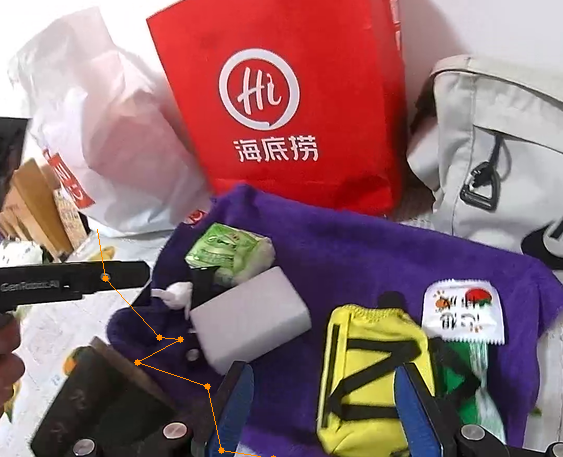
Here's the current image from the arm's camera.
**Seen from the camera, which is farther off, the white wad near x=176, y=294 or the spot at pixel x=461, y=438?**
Looks like the white wad near x=176, y=294.

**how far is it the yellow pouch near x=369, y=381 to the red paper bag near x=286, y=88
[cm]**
approx 24.7 centimetres

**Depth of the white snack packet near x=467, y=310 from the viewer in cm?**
Approximately 20.8 centimetres.

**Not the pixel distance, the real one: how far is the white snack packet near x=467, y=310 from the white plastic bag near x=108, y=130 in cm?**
About 40.8 centimetres apart.

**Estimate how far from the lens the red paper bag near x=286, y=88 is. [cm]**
27.3 centimetres from the camera.

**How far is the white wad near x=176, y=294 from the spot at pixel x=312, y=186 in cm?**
Just about 17.2 centimetres.

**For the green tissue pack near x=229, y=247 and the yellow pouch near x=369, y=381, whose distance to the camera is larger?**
the green tissue pack

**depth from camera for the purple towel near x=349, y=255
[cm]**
I'd say 29.9 centimetres.

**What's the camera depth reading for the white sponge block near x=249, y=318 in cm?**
Maybe 22.4 centimetres.

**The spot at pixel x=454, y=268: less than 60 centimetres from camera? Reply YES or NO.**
YES

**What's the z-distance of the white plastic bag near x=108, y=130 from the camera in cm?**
Depth: 33.1 centimetres.

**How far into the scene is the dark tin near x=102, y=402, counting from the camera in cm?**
It's 17.4 centimetres away.

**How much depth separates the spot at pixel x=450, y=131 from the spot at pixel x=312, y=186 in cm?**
About 9.3 centimetres.

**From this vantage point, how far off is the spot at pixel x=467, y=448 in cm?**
About 5.4 centimetres.

